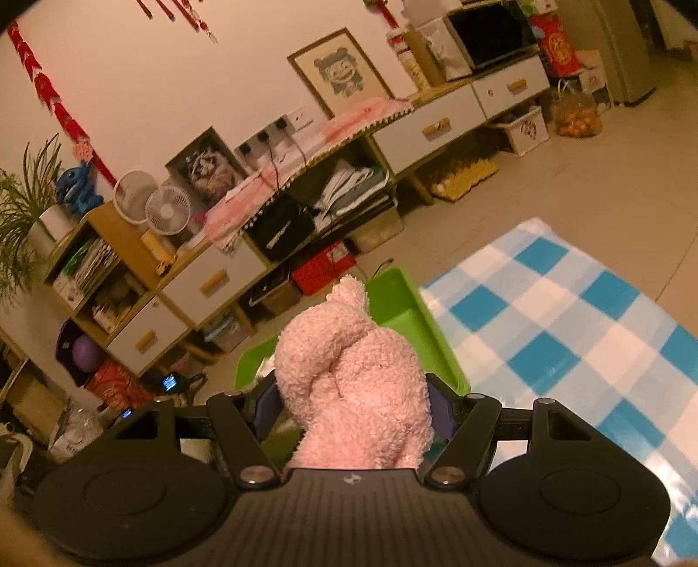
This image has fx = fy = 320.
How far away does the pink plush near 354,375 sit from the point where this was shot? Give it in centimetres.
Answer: 10.8 centimetres
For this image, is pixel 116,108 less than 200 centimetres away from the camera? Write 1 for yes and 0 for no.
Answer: 1
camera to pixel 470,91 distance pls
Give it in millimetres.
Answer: 978 millimetres
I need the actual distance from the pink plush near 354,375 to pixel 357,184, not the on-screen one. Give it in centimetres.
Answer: 104.7 centimetres
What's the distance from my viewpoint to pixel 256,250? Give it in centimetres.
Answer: 106.9 centimetres
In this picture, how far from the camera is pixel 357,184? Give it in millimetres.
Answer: 1062 millimetres
